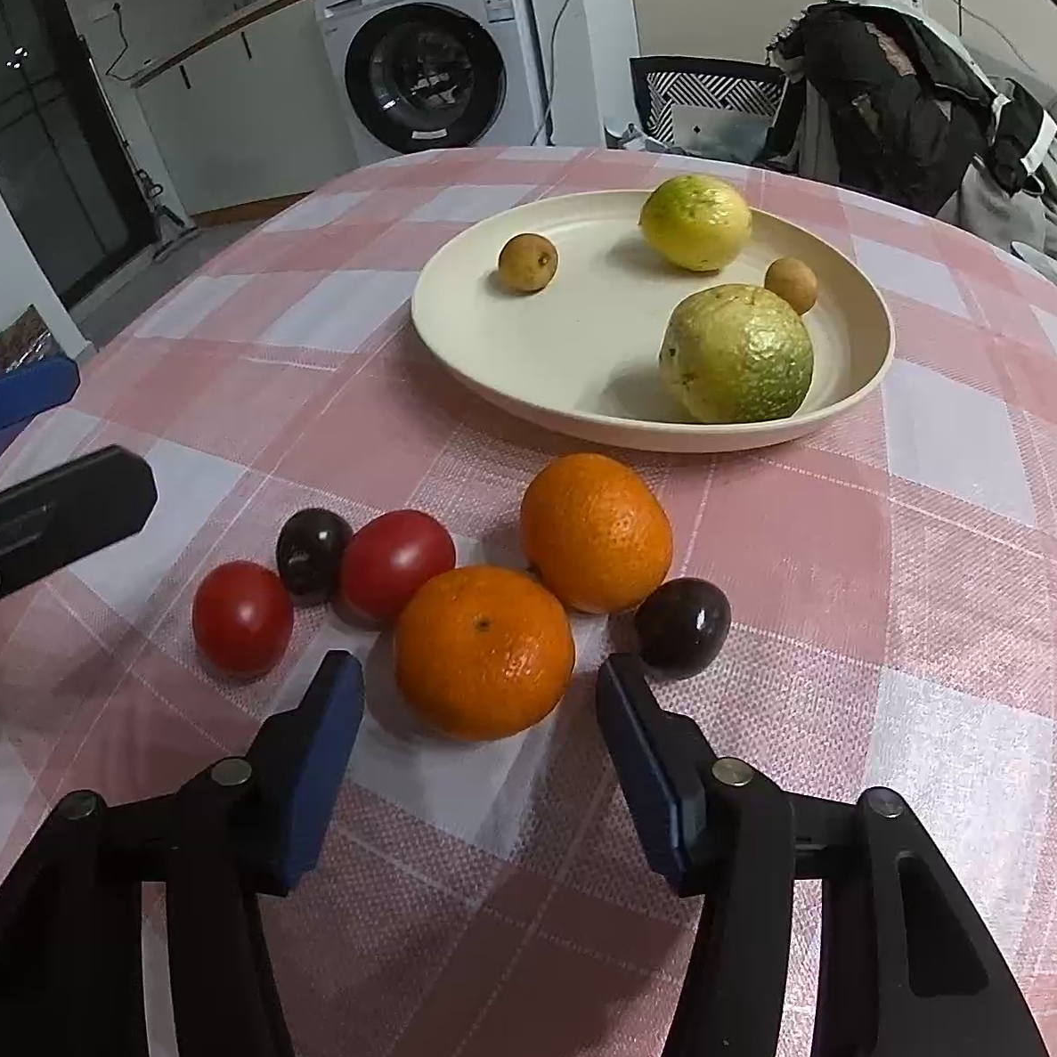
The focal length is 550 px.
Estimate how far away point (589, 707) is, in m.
0.126
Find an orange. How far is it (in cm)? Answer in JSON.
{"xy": [483, 647], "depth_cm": 10.8}
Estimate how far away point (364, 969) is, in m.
0.095
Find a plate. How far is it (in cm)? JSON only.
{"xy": [567, 358], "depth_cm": 20.0}
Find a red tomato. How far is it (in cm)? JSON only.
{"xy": [240, 599], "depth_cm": 13.0}
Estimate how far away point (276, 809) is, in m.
0.070
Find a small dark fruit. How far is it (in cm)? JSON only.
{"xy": [681, 623], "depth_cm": 11.4}
